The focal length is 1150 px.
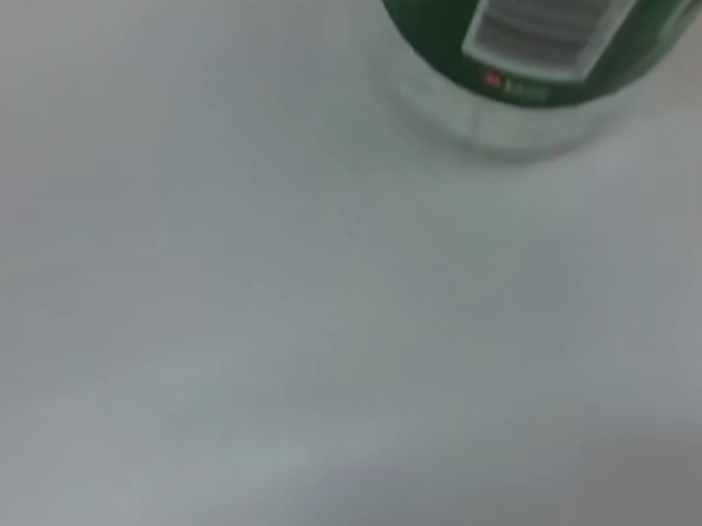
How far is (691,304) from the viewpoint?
8.75 inches

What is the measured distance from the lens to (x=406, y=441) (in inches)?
8.30

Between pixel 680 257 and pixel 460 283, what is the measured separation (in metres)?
0.044

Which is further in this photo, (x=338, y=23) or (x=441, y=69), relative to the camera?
(x=338, y=23)

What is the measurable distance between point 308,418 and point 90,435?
0.040 m

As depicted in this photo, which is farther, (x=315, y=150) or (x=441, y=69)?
(x=315, y=150)

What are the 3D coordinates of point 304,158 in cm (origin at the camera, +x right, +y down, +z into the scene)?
(-0.9, -2.0, 22.4)

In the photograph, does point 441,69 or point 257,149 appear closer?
point 441,69

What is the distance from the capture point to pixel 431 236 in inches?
8.73

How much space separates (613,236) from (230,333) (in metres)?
0.077

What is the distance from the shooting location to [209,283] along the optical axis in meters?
0.216

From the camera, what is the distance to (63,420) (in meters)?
0.207

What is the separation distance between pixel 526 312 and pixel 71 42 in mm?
102

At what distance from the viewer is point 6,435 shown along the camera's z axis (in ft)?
0.675

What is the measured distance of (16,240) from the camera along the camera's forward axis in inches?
8.48

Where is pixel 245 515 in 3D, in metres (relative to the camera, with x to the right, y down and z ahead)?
(-0.019, 0.046, 0.205)

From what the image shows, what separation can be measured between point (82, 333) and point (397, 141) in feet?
0.232

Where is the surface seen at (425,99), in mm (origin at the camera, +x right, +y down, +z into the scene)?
(14, -30, 212)

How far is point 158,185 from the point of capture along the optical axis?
0.722ft

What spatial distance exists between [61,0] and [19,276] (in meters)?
0.056

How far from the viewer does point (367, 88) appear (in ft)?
0.751
